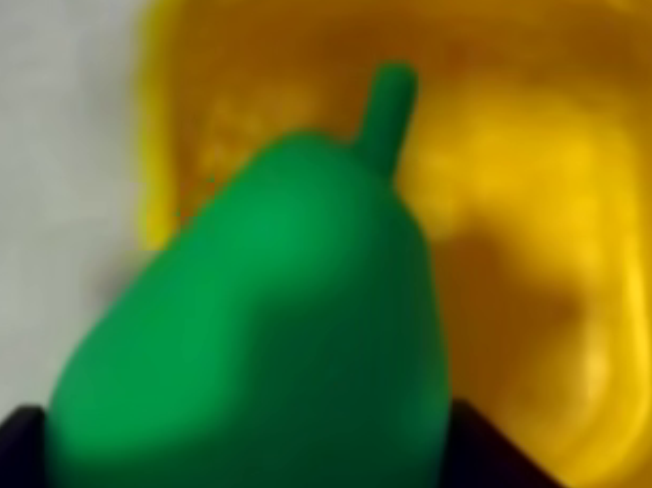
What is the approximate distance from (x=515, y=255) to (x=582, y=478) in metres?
0.086

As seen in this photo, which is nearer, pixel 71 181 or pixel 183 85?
pixel 183 85

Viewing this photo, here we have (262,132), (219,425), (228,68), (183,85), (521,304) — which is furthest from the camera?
(521,304)

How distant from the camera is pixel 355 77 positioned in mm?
286

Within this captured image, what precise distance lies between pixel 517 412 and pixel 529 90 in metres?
0.115

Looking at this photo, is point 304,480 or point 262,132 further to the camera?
point 262,132

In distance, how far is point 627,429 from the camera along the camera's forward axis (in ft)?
0.921

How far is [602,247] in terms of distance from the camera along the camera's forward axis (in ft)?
0.928

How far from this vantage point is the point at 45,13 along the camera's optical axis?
0.986 ft

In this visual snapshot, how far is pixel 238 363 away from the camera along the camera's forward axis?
0.103 metres

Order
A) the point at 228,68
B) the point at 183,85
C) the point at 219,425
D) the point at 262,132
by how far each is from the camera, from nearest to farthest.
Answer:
the point at 219,425
the point at 183,85
the point at 228,68
the point at 262,132

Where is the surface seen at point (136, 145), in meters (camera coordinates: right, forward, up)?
(-0.069, 0.297, 0.036)

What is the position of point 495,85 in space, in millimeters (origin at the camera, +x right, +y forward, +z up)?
(61, 286, 56)

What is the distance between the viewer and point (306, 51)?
0.895 ft

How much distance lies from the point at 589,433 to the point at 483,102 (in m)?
0.124

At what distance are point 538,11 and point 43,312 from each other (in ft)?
0.696

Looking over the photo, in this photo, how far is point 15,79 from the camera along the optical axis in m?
0.301

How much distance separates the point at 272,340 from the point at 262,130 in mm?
165

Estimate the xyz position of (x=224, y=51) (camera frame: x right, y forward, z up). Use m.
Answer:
(-0.028, 0.223, 0.053)

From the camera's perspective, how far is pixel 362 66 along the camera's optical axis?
0.939 ft

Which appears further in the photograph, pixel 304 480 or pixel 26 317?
pixel 26 317

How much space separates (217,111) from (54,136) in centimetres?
10.0

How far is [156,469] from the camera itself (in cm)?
10.1
